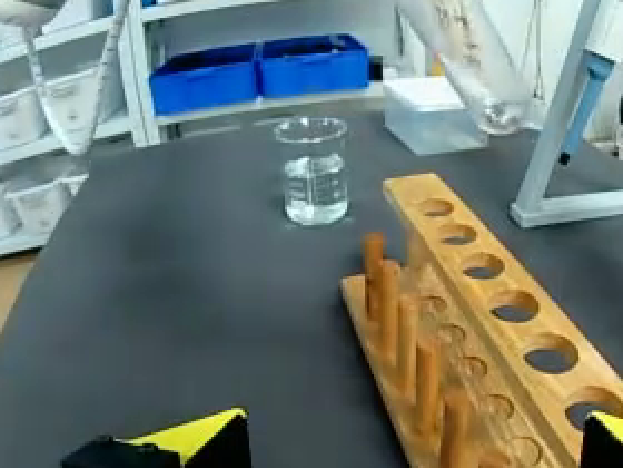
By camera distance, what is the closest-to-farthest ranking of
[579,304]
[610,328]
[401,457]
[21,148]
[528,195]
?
[401,457] < [610,328] < [579,304] < [528,195] < [21,148]

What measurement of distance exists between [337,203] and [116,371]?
237mm

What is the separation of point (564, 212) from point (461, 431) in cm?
29.6

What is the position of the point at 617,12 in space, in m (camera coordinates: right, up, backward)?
(0.196, 0.155, -0.242)

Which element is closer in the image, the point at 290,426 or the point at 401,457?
the point at 401,457

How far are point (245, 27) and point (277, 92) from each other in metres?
0.65

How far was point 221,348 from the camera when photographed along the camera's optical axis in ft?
0.99

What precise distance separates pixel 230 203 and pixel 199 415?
0.880 feet

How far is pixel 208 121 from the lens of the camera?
2.12 m

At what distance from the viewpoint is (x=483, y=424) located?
202 mm

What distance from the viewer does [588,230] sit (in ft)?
1.21

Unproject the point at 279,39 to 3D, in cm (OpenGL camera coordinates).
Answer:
(-19.3, 95.0, -218.3)

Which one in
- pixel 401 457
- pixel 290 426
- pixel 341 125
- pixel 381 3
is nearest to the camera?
pixel 401 457

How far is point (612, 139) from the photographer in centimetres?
252.5

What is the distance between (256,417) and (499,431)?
0.433 feet

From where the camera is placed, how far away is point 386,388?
0.793ft

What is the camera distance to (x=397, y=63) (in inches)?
81.46

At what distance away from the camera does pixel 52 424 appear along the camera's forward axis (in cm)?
25.5

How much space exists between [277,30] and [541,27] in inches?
57.18

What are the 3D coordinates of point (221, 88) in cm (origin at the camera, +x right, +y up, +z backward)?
(-35.8, 54.4, -170.6)

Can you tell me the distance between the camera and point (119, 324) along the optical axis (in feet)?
1.10

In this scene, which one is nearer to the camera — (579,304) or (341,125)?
(579,304)

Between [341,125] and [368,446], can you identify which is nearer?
[368,446]
